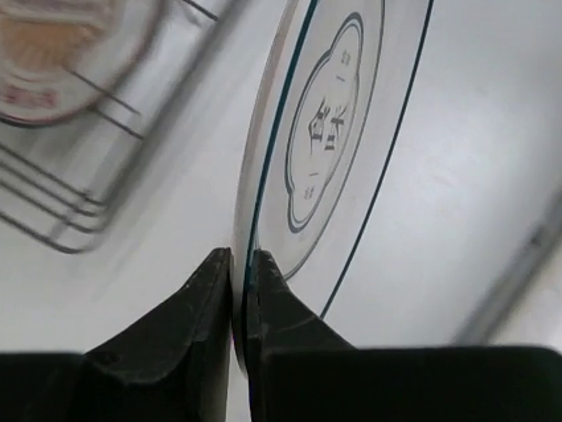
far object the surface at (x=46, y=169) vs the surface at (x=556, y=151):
The surface at (x=556, y=151)
